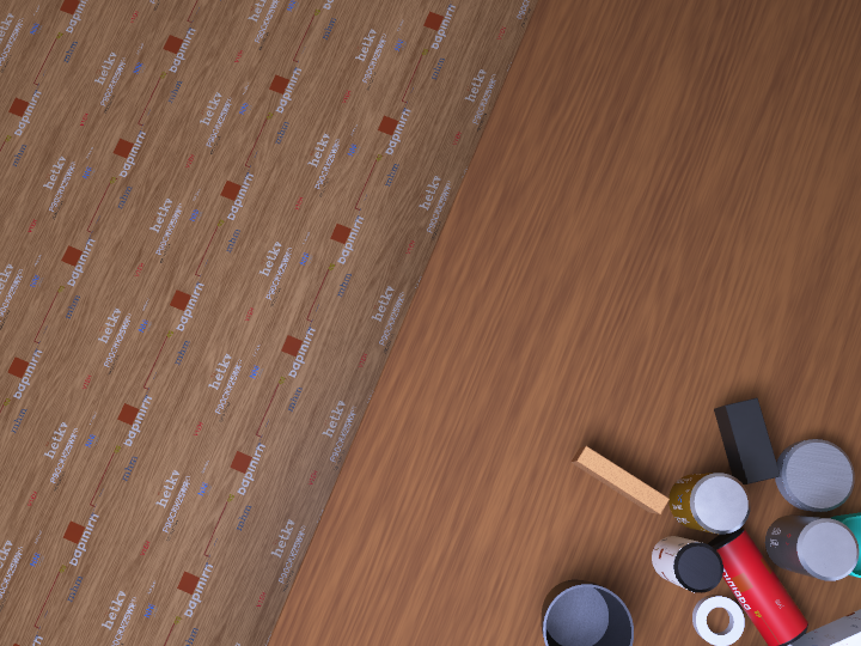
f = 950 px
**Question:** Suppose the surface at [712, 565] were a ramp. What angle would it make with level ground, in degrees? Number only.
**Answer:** 1

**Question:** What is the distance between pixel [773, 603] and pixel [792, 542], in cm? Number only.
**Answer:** 8.6

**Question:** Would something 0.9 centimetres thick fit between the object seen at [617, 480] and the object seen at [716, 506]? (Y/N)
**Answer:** Y

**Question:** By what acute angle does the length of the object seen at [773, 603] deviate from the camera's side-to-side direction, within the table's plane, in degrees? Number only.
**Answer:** 58

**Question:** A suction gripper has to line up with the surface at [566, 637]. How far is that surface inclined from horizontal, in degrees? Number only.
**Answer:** 0

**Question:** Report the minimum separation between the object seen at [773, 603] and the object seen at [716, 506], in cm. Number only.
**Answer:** 1.4

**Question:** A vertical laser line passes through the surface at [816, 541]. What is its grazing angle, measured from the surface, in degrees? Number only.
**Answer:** 90

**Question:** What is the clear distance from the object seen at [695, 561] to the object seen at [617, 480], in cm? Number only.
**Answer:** 3.4

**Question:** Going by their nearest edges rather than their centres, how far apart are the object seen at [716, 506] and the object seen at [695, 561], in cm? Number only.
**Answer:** 1.4

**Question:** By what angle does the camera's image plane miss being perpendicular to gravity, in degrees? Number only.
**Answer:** 10

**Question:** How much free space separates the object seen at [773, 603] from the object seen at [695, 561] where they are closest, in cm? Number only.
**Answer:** 0.8

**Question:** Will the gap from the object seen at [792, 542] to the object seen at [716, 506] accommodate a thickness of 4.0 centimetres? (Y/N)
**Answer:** Y

